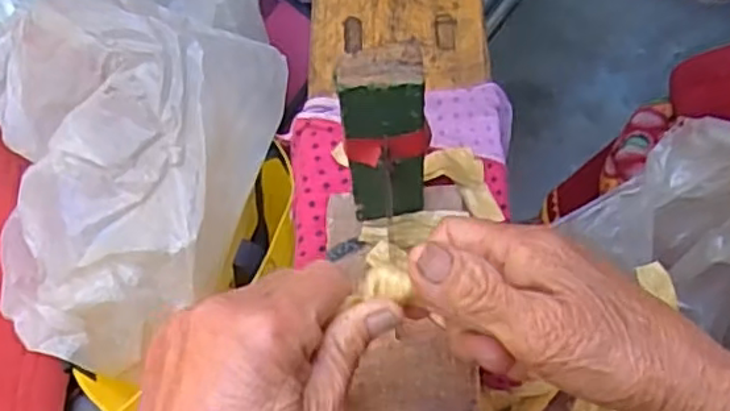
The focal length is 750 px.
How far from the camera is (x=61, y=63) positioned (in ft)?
1.89

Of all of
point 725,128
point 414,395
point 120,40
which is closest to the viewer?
point 414,395

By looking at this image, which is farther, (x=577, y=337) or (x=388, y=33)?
(x=388, y=33)

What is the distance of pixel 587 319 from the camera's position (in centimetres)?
26.8

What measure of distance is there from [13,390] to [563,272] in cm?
62.0

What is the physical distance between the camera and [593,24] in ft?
3.39

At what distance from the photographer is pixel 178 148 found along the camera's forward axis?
22.80 inches

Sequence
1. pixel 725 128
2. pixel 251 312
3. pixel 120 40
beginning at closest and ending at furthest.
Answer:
pixel 251 312 → pixel 725 128 → pixel 120 40

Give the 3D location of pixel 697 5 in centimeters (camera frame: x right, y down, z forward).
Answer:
(46.5, -27.9, 104.8)

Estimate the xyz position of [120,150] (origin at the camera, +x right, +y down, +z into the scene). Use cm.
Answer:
(-18.8, -4.2, 57.8)

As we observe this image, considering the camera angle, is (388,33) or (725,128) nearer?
(725,128)

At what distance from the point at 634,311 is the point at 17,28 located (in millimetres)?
547

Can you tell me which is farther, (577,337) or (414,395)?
(414,395)

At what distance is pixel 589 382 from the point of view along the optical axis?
26.5 centimetres

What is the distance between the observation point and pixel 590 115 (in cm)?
95.4

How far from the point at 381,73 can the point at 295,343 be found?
131 millimetres

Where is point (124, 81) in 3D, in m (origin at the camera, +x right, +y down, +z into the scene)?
(-0.184, -0.095, 0.574)

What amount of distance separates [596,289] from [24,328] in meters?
0.45

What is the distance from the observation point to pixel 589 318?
0.880 feet

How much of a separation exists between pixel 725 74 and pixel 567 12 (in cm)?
43.0

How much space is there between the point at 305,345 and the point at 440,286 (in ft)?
0.18

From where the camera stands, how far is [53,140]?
59.0 cm

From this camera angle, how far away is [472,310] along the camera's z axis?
27.4 centimetres
